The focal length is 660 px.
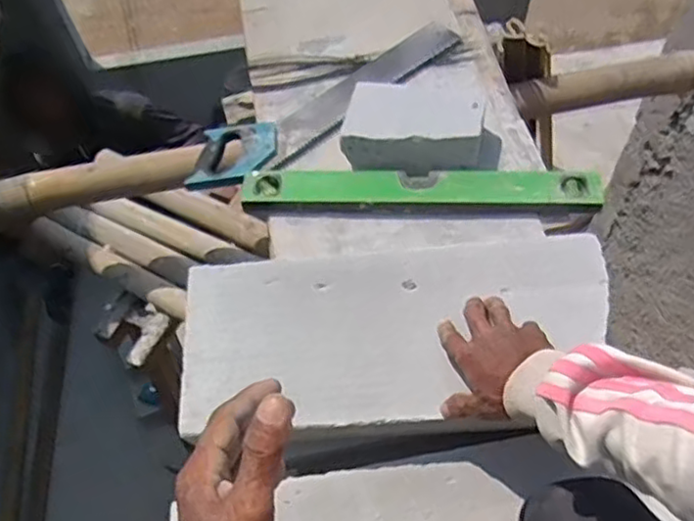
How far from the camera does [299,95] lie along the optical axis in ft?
3.58

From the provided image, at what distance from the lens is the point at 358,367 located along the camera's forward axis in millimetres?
715

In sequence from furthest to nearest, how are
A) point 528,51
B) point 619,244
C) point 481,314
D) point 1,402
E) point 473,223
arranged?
point 1,402 → point 619,244 → point 528,51 → point 473,223 → point 481,314

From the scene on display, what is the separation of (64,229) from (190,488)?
45.15 inches

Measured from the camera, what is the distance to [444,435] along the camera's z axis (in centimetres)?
74.1

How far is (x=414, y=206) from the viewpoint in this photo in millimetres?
940

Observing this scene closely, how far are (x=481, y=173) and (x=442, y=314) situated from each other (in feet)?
0.97

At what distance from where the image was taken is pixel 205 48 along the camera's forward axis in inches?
100.46

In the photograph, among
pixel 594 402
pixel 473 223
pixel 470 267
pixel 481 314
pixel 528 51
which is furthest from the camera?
pixel 528 51

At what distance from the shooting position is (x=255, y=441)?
0.37m

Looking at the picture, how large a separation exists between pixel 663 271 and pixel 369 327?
136.7cm

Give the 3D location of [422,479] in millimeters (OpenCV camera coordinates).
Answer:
(81, 236, 709)

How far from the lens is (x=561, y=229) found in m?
0.92

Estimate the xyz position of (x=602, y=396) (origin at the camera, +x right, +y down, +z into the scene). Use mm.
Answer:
(181, 96, 465)

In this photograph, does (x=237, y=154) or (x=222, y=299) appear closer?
(x=222, y=299)

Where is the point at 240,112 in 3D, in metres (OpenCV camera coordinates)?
(-0.199, -0.277, 1.227)

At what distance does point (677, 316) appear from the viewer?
5.906 feet

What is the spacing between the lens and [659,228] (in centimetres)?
176.4

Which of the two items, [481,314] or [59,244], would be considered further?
[59,244]

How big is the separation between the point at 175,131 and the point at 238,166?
2.813ft

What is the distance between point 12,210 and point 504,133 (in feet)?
2.81

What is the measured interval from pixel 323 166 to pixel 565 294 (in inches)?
16.50

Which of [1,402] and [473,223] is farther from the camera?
[1,402]
